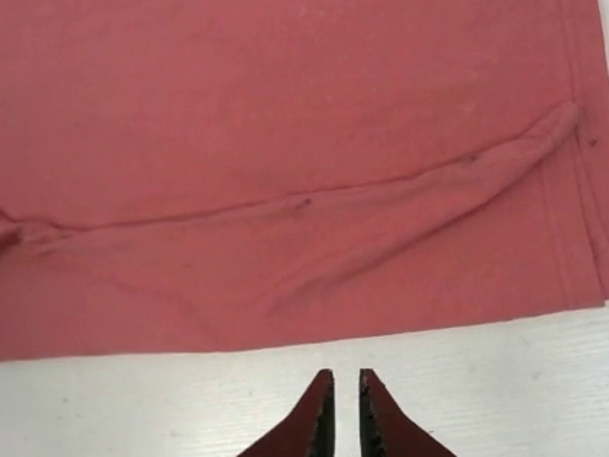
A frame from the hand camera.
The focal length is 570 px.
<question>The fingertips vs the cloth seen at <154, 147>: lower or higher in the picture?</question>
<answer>lower</answer>
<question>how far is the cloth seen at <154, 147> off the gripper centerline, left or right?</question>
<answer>left by 13.8 centimeters</answer>
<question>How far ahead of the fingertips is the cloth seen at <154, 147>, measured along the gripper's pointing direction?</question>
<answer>about 25.4 centimeters</answer>
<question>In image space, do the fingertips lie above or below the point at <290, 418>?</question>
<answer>above</answer>
